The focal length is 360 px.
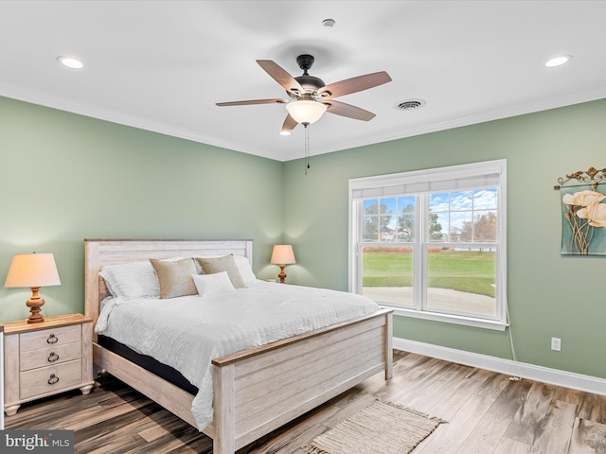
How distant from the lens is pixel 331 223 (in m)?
5.16

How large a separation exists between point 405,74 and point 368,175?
1.95 m

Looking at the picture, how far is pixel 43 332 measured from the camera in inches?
116

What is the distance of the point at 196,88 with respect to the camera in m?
3.17

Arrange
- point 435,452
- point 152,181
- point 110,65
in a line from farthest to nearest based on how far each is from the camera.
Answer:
point 152,181, point 110,65, point 435,452

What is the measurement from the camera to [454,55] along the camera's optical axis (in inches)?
102

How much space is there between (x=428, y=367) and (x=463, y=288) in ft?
3.14

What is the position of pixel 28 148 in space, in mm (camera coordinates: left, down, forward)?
(2491, -710, 3293)

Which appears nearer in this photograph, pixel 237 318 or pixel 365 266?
pixel 237 318

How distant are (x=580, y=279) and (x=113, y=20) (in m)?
4.17

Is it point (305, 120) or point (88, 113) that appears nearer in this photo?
point (305, 120)

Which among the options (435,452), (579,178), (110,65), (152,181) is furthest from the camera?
(152,181)

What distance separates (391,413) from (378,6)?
2807 mm

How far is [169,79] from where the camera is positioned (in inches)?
118

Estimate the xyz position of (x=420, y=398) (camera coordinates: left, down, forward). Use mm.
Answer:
(-1004, 1463, 3086)

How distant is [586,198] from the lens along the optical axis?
10.6 feet

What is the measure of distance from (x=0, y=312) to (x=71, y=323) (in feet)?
2.09

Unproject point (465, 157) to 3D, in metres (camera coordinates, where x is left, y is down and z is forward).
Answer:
(-1.77, -0.76, 3.96)

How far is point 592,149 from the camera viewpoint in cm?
323

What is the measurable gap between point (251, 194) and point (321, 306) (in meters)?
2.70

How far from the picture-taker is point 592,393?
3.15m

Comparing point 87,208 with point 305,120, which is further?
point 87,208

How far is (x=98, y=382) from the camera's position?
3383mm
